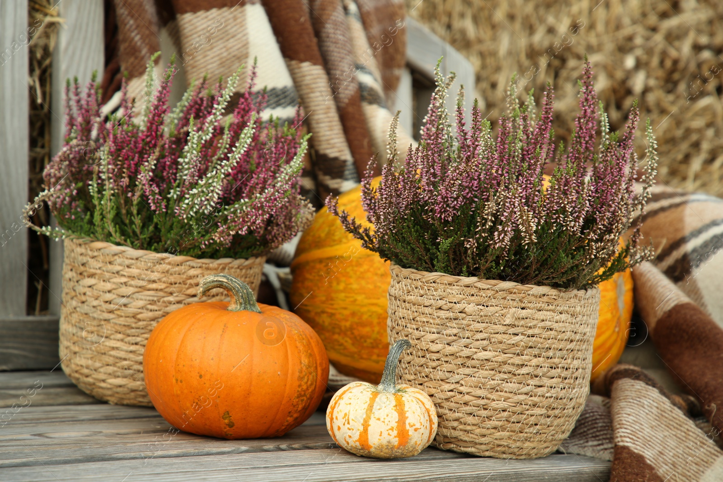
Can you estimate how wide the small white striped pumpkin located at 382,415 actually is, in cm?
About 8.5 cm, judging by the image.
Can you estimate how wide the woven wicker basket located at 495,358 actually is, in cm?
About 18.0 cm, judging by the image.
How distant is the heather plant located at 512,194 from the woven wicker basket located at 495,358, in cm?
It's about 13.2 cm.
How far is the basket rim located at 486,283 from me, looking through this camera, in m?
The basket rim located at 486,283 sits about 0.726 m away.
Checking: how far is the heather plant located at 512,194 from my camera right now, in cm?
The heather plant located at 512,194 sits about 70.2 cm away.
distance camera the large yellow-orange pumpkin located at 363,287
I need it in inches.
36.6 in or so.
